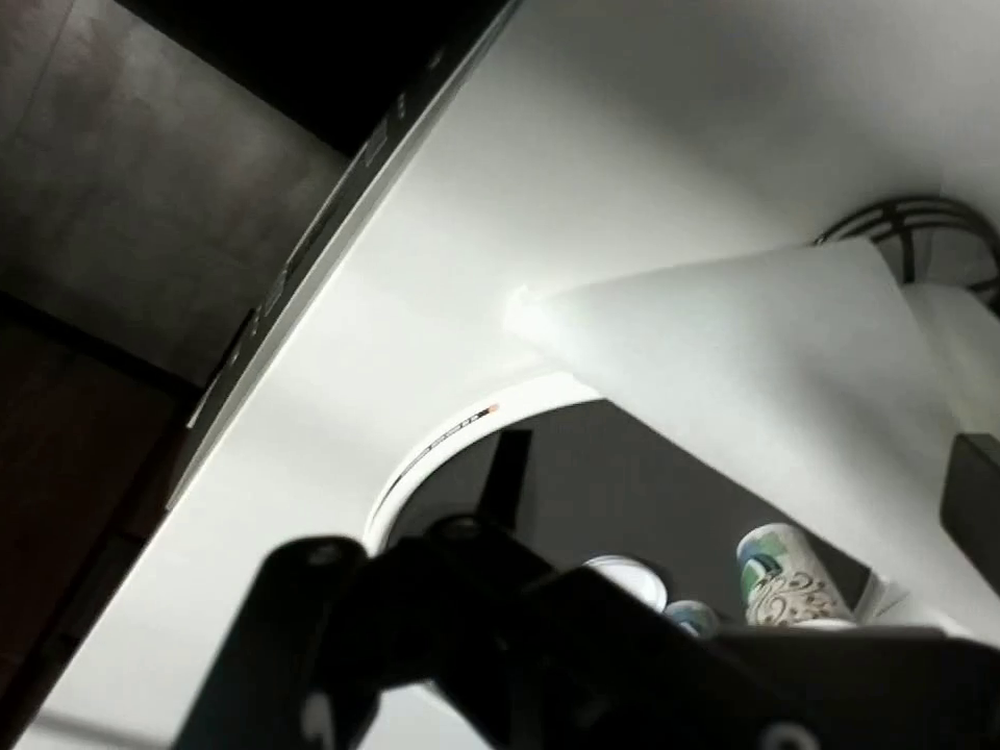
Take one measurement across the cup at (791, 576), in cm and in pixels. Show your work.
Physical size ~ 6.5 cm
Edge pixels: (741, 583), (827, 572)
Size in pixels = sqrt((827 - 741)**2 + (583 - 572)**2) = 87 px
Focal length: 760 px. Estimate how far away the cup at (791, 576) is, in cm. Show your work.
Distance from the camera = focal length * physical size / size in pixels = 760 * 6.5 / 87 = 56.8 cm
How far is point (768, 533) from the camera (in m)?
0.618
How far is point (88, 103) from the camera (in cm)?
129.3
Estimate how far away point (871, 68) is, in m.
0.455
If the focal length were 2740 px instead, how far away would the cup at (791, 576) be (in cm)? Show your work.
Distance from the camera = focal length * physical size / size in pixels = 2740 * 6.5 / 87 = 204.7 cm
